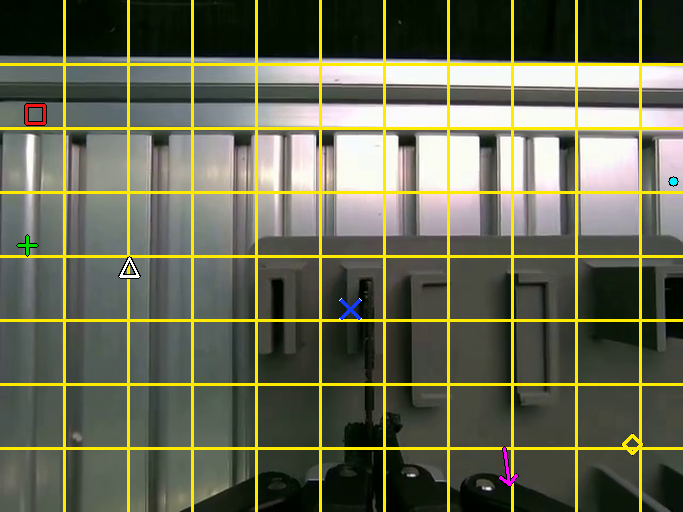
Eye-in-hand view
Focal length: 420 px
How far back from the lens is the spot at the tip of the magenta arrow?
About 10.7 centimetres.
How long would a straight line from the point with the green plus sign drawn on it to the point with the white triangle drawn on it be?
About 5.0 centimetres.
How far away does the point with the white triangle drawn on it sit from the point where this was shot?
About 19.8 centimetres.
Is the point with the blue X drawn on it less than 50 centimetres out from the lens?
Yes.
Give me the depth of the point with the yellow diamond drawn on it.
About 19.6 centimetres.
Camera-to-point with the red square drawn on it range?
About 19.9 centimetres.
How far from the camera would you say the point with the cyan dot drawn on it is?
About 20.6 centimetres.
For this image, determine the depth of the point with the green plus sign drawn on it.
About 19.8 centimetres.
